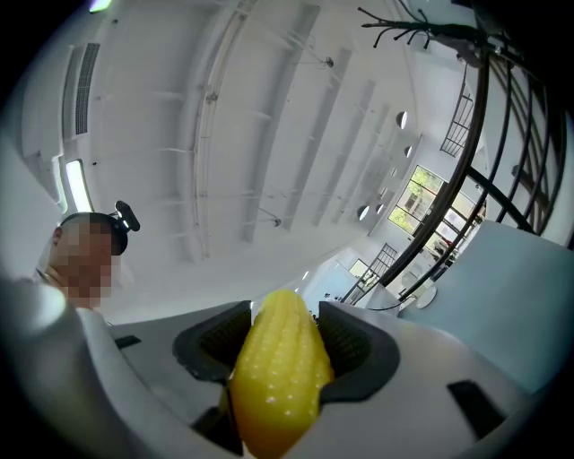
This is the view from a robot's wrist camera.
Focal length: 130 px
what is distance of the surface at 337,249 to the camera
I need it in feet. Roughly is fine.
14 feet
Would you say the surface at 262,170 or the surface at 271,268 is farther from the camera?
the surface at 271,268
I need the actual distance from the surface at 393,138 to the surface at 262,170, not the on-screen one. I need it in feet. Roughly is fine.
19 feet
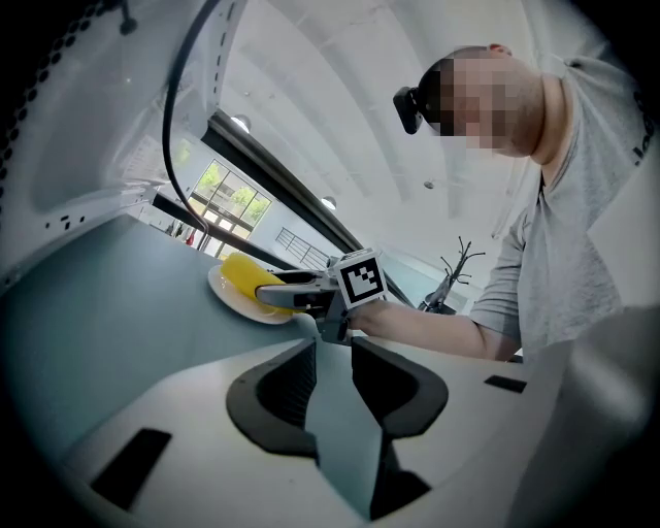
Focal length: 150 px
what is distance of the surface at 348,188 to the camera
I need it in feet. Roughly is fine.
16 feet
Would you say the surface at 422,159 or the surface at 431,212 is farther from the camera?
the surface at 431,212
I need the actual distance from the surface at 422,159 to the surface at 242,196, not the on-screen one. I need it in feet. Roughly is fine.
21 feet
